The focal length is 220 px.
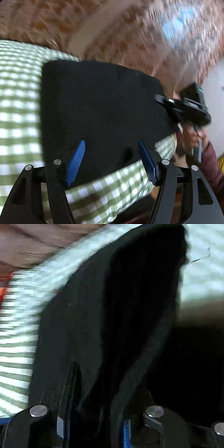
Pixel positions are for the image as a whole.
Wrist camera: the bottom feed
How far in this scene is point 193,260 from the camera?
0.28m

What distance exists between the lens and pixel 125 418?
0.08m

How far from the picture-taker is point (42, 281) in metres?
0.57

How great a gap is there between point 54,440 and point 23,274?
0.75 m

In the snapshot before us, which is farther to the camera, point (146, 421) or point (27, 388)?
point (27, 388)

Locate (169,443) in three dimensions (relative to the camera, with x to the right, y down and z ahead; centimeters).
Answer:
(2.0, 3.6, 6.7)

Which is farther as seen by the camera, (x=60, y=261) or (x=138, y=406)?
(x=60, y=261)

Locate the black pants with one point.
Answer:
(130,304)

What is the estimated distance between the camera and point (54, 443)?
0.232ft

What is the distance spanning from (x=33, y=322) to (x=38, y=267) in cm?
23.4

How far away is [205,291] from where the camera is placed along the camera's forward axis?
0.25 metres

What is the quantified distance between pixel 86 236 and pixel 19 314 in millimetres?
283

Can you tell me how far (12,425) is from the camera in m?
0.07

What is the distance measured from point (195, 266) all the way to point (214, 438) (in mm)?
253

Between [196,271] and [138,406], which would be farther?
[196,271]

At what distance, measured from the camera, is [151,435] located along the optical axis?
7.6 cm

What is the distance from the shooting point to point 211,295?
243 mm

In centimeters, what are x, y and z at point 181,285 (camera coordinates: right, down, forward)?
(9.3, -6.5, 27.8)
